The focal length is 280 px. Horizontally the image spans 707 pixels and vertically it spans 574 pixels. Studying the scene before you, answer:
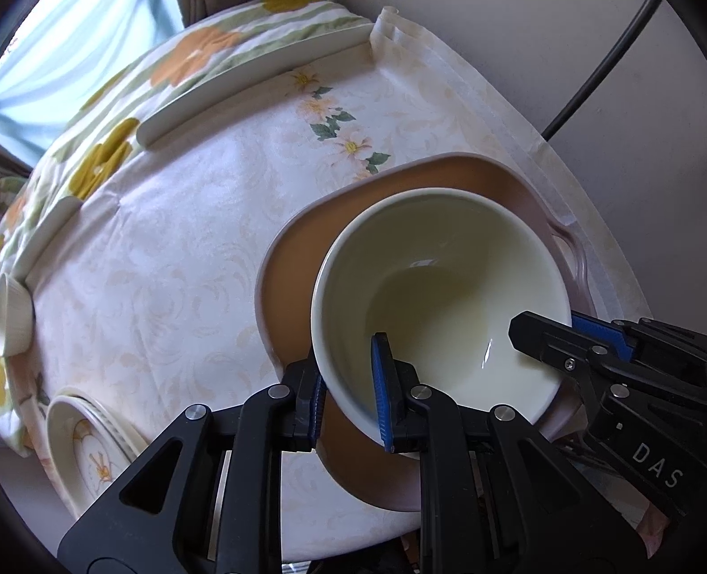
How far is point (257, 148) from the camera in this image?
0.202 meters

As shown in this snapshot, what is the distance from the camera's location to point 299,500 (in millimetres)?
149

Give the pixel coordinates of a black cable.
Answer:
(607,64)

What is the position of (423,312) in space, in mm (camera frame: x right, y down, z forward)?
(37, 14, 144)

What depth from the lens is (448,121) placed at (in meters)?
0.193

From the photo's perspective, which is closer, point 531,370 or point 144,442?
point 531,370

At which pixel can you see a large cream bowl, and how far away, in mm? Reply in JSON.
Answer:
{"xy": [441, 301], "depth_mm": 143}

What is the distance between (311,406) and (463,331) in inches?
3.82

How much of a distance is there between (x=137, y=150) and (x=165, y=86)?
56.2cm

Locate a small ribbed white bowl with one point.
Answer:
(10, 314)

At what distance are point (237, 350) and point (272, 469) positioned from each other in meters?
0.134

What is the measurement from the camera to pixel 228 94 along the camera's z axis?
20.3cm

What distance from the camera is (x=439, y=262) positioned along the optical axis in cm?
13.8

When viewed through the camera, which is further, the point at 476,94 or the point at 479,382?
the point at 476,94

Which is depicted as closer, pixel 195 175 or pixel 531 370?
pixel 531 370

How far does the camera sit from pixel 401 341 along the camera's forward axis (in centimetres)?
14.3

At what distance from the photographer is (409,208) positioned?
0.117 meters

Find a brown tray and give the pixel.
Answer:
(290, 283)

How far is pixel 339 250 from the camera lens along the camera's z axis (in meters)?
0.106

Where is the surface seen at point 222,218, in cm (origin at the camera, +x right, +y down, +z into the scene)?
(-10.1, -5.2, 19.1)

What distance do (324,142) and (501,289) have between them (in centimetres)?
17.2
